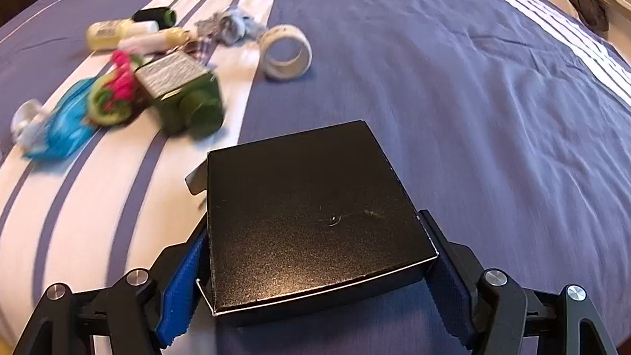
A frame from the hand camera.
Operator: For my lab report, what is the width of the tape roll at (282, 70)? (Unit: inches)
Robot: 1.3
Operator: Estimate depth: the tape roll at (282, 70). (Unit: inches)
Robot: 8.0
